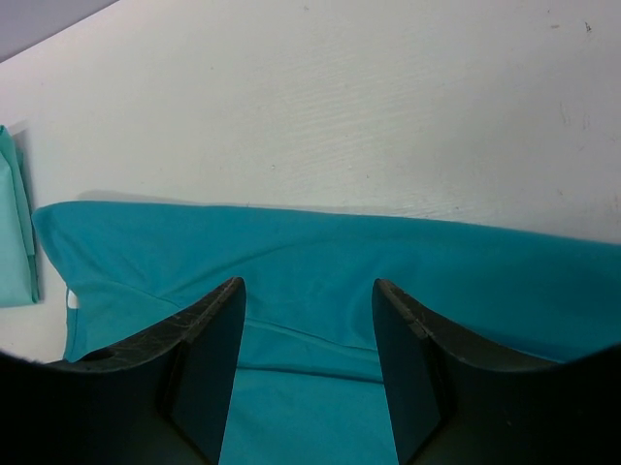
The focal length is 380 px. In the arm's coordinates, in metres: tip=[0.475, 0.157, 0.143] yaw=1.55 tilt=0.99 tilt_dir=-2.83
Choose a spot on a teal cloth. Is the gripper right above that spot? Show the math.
Teal cloth: pixel (17, 270)
Going straight down, the gripper lands at: (388, 266)
Gap right in the picture ≈ -0.409 m
Gap up in the picture ≈ -0.015 m
Picture right, in the arm's axes = (cos(yaw), sin(yaw)) = (cos(1.55), sin(1.55)) = (0.021, 1.000)
Picture up, in the arm's axes = (-sin(yaw), cos(yaw)) = (-1.000, 0.021)
Move = gap right · picture right + gap up · picture up = -0.409 · (0.021, 1.000) + (-0.015) · (-1.000, 0.021) = (0.006, -0.409) m
Goal = tip + move = (0.475, 0.157) + (0.006, -0.409) = (0.481, -0.252) m
Length of the move = √(0.006² + (-0.409)²) = 0.409 m
Lined up (within 0.02 m)? 0.409 ≥ 0.02, so no
